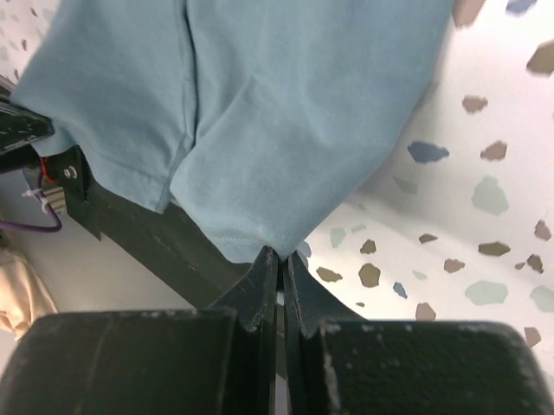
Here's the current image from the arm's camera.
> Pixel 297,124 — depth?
18.2 cm
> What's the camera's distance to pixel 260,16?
19.1 cm
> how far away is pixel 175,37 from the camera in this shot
21.9 cm
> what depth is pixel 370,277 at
22.1 cm
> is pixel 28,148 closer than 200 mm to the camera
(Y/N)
N
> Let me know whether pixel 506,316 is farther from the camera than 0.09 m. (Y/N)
Y
